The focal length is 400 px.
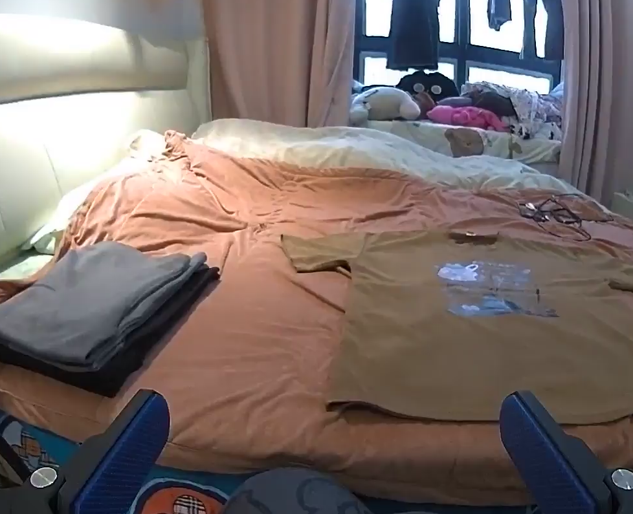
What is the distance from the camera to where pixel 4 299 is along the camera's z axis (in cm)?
53.6

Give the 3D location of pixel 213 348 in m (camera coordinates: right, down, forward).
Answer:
(-0.131, 0.115, 0.490)

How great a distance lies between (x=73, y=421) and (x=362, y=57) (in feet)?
9.655

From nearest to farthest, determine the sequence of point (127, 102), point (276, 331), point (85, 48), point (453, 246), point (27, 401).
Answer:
point (27, 401) < point (276, 331) < point (453, 246) < point (85, 48) < point (127, 102)

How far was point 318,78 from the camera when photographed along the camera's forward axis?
6.049 ft

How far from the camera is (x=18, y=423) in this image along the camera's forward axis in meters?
0.395

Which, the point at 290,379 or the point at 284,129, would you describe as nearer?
the point at 290,379

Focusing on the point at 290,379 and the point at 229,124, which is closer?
the point at 290,379

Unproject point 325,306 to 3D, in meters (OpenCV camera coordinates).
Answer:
(0.014, 0.075, 0.604)

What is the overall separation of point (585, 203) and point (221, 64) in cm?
183.6

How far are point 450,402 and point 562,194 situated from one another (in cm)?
116.9

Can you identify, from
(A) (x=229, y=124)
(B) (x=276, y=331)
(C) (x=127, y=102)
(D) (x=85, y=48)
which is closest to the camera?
(B) (x=276, y=331)

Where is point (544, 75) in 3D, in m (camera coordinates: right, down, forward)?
(1.654, -1.366, 2.393)

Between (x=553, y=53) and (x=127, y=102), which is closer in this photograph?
(x=127, y=102)

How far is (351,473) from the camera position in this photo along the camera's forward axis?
0.330 meters

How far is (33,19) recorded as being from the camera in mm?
827

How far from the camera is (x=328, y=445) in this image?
342 millimetres

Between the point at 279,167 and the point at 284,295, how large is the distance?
2.509ft

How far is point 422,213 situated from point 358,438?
2.803ft

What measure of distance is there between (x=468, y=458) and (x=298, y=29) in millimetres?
1985

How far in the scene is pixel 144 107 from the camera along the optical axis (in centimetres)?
147.4

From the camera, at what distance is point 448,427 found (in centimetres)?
34.4

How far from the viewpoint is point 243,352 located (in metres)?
0.488
